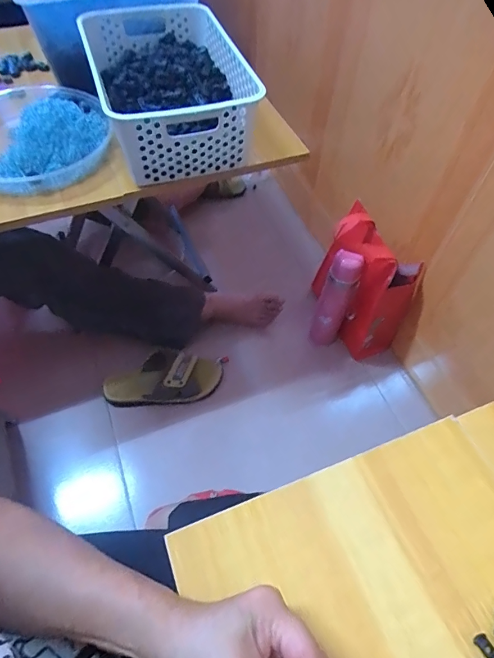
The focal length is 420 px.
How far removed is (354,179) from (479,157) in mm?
364

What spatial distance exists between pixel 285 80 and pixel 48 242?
29.20 inches

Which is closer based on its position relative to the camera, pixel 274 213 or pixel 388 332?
pixel 388 332

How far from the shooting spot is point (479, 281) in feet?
2.359

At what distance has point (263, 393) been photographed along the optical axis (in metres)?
0.954

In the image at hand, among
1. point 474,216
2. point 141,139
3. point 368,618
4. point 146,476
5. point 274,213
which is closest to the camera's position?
point 368,618

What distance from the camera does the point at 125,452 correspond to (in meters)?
0.908

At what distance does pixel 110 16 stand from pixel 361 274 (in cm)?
61.4

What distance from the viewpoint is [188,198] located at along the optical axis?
3.985 ft

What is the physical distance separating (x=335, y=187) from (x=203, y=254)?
1.796 feet

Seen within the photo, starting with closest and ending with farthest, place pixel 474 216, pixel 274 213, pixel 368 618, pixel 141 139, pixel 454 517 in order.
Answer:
pixel 368 618 → pixel 454 517 → pixel 141 139 → pixel 474 216 → pixel 274 213

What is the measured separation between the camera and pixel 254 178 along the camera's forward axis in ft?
4.402

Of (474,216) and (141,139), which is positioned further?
(474,216)

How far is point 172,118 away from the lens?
506 mm

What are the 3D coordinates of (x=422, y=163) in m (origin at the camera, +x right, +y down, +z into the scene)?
(0.319, -0.301, 0.750)

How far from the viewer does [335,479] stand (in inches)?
14.88

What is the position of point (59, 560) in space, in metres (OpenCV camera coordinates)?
(-0.135, 0.167, 0.304)

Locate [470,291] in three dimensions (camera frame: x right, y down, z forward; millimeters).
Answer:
(401, -68, 739)

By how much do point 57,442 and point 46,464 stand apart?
0.047 m

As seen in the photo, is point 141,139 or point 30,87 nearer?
point 141,139

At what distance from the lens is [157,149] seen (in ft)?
1.752

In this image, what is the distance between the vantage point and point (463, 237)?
71.5 centimetres

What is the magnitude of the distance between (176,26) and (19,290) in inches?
20.22
